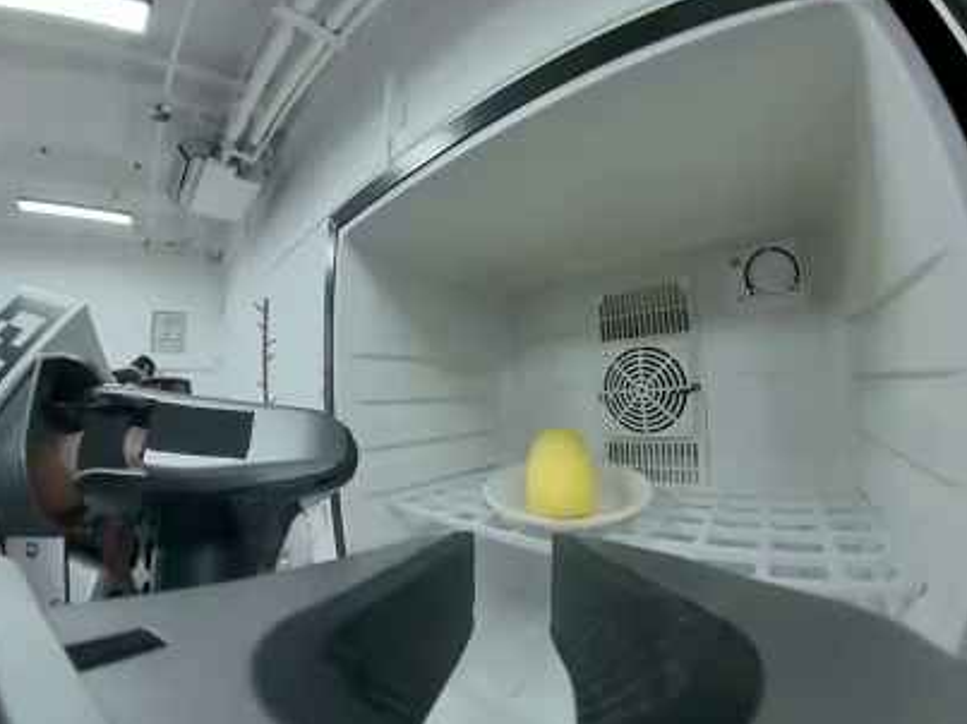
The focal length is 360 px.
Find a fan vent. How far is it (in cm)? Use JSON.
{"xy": [646, 384], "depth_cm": 32.4}
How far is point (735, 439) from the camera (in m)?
0.276
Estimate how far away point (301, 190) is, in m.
2.090
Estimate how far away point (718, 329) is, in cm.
28.9
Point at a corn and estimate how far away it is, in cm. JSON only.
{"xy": [562, 473], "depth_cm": 21.0}
